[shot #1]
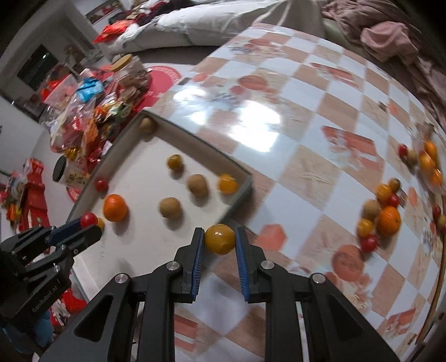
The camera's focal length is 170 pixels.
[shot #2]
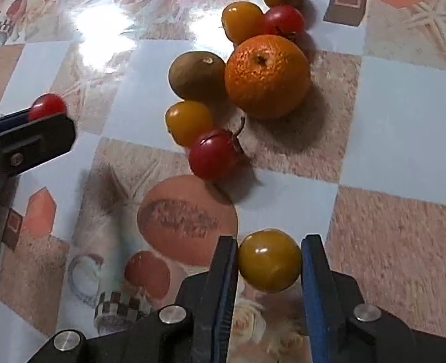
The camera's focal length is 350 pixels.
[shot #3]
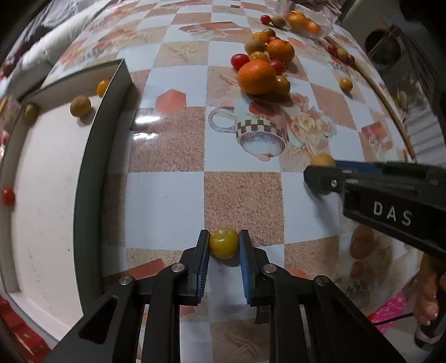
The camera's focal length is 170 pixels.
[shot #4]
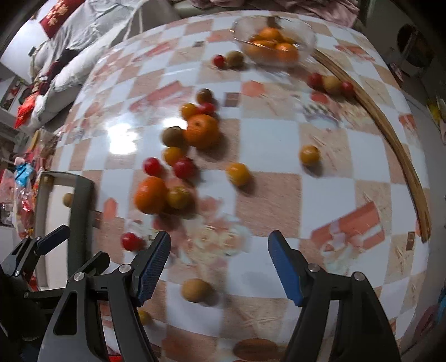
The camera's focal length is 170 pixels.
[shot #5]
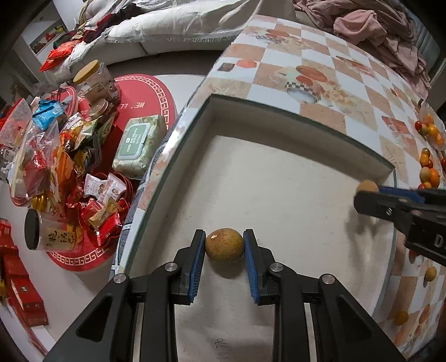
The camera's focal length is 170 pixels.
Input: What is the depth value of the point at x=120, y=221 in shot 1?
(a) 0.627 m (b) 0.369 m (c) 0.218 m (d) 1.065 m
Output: (c) 0.218 m
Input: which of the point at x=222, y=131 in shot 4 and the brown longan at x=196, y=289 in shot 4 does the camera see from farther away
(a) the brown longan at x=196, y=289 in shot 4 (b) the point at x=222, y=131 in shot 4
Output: (b) the point at x=222, y=131 in shot 4
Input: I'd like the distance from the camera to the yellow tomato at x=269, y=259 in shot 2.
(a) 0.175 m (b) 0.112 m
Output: (b) 0.112 m
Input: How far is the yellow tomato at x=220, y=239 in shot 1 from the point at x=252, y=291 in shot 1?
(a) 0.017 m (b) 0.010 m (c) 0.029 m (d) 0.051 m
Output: (d) 0.051 m
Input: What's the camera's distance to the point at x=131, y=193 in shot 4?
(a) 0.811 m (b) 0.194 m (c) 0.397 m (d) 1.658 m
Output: (b) 0.194 m
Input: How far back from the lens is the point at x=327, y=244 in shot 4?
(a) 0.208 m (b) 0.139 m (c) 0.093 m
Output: (b) 0.139 m
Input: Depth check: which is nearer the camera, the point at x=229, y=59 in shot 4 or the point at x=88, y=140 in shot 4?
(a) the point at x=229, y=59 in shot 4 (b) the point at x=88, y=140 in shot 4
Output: (a) the point at x=229, y=59 in shot 4
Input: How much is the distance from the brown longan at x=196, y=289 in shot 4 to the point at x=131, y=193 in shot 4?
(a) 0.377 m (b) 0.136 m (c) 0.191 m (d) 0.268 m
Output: (b) 0.136 m
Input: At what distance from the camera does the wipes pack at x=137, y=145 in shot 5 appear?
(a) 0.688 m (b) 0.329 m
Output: (b) 0.329 m
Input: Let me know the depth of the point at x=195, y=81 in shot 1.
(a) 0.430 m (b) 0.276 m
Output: (b) 0.276 m
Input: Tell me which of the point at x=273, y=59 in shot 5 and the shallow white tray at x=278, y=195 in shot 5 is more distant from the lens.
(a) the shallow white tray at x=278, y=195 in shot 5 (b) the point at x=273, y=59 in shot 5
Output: (b) the point at x=273, y=59 in shot 5
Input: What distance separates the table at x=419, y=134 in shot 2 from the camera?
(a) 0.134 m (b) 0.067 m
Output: (a) 0.134 m
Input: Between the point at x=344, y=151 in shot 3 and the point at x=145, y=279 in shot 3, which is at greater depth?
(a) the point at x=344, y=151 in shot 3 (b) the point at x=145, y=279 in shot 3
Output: (a) the point at x=344, y=151 in shot 3
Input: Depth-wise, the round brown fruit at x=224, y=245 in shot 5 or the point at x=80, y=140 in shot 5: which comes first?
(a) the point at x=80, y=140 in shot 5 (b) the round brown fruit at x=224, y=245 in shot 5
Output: (b) the round brown fruit at x=224, y=245 in shot 5
